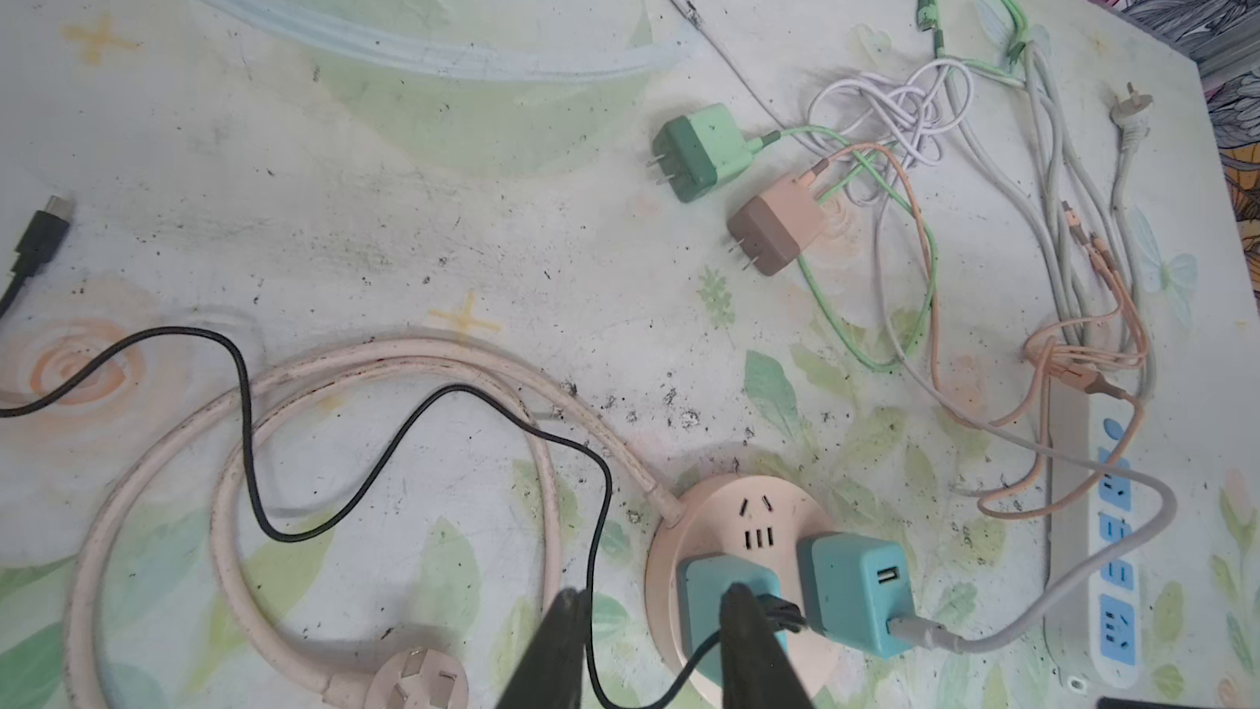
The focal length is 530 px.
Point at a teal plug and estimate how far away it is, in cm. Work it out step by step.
Location: (702, 151)
Endpoints: (696, 111), (734, 177)
Apparent span = sqrt((734 - 696)^2 + (177 - 111)^2) = 76 px
Real span: about 4.1 cm
Distance from the camera = focal length * real span / apparent span = 530 * 4.1 / 76 = 28.6 cm
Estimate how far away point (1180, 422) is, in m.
0.462
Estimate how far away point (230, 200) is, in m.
0.230
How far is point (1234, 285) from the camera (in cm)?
55.4
